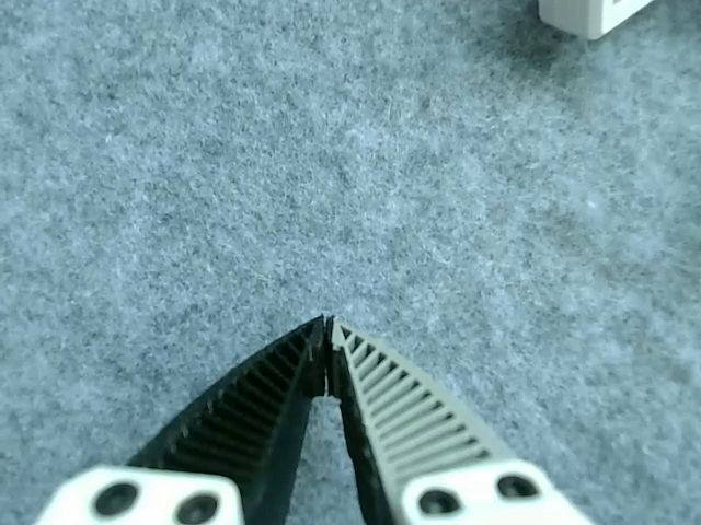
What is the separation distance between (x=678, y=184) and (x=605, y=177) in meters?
0.019

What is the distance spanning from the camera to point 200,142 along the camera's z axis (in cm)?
13.4

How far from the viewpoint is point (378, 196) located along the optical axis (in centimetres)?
13.2

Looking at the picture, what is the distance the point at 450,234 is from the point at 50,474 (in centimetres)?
12.3

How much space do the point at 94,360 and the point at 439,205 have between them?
100 millimetres

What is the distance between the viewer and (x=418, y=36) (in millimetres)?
135

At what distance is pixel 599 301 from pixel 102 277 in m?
0.132

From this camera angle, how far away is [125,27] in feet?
0.449

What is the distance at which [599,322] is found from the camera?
5.11 inches

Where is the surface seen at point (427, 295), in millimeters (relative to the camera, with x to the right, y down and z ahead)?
(20, 9, 131)

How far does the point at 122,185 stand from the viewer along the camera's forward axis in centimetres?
13.4

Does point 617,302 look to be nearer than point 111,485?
No

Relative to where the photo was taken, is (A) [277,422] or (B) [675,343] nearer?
(A) [277,422]

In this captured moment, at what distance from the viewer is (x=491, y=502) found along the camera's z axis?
0.231 feet

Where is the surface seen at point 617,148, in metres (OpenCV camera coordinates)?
(0.071, -0.030, 0.132)

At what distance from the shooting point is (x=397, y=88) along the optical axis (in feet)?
0.439
